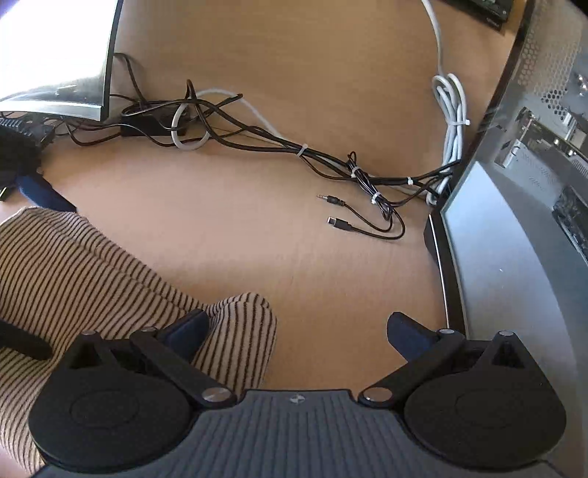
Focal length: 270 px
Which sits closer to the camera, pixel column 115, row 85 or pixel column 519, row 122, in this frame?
pixel column 519, row 122

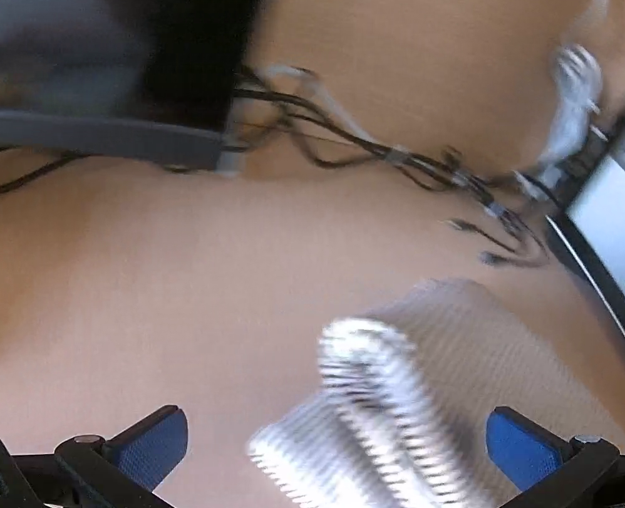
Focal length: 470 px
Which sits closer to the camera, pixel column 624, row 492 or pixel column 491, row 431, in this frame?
pixel column 624, row 492

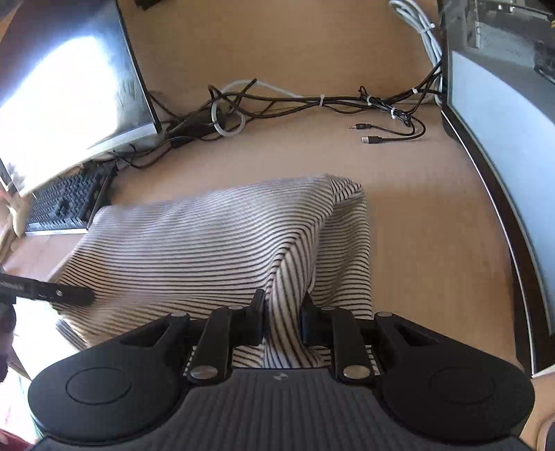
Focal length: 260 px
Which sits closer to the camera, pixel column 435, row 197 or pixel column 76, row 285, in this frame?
pixel column 76, row 285

